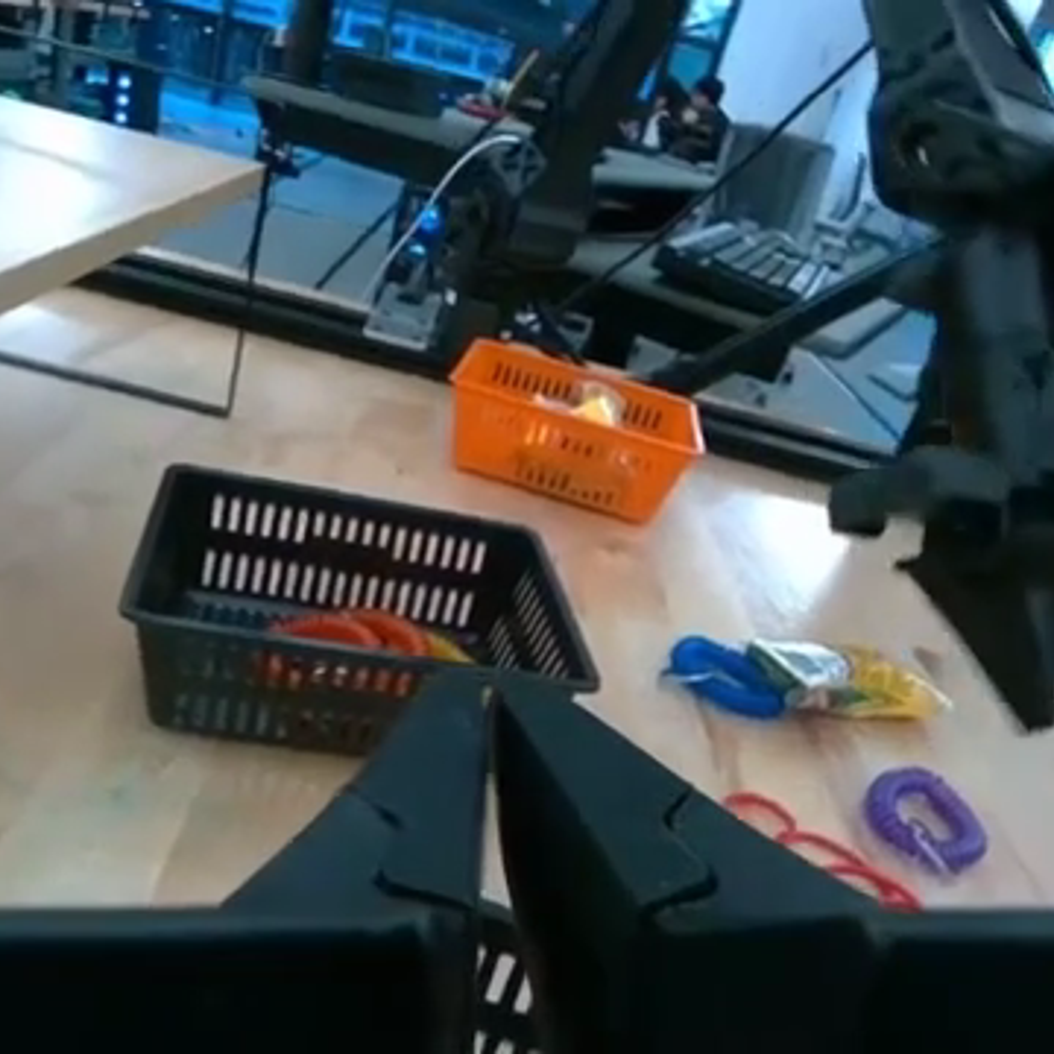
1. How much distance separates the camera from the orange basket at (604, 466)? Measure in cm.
Somewhere near 56.9 cm.
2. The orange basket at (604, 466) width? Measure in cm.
That'd be about 14.1 cm.
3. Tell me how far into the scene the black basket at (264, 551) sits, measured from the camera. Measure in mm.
Depth: 398 mm.
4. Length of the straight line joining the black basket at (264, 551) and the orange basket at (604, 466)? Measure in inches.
I'd say 9.9 in.
